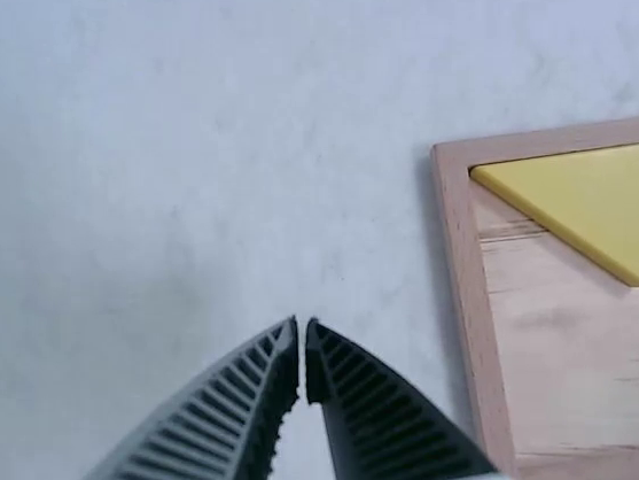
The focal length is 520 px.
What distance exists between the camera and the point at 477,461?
88mm

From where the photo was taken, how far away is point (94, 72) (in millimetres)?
182

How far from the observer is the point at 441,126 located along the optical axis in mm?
179

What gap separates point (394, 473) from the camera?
88mm

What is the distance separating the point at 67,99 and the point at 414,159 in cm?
12.2

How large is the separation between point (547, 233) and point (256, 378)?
0.111 meters

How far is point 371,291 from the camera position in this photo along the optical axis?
0.172m

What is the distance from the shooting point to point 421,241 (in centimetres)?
17.4

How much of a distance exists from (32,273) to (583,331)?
181mm

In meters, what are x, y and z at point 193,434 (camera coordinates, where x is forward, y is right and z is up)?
(0.094, -0.022, -0.035)

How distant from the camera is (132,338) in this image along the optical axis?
171 mm

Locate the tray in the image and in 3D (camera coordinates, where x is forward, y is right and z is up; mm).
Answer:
(466, 346), at (167, 47, -34)

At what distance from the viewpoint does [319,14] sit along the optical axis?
0.184 meters

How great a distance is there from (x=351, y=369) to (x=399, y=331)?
0.192 ft

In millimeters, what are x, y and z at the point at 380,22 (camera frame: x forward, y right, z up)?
(184, 21, 77)
